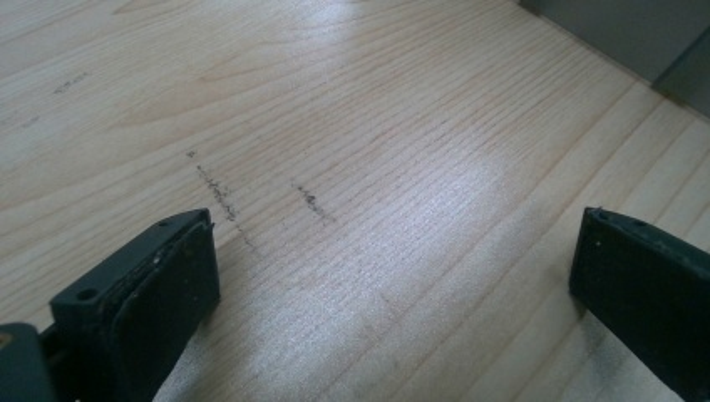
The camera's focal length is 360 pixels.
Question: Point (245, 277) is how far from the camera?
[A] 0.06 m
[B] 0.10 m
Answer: B

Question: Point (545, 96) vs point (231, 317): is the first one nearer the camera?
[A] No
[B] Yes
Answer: A

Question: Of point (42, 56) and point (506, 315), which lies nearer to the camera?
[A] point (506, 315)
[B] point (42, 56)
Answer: A

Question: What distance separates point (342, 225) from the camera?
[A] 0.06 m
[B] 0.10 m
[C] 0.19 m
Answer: B

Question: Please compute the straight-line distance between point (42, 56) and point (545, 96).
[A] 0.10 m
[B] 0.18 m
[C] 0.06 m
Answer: B

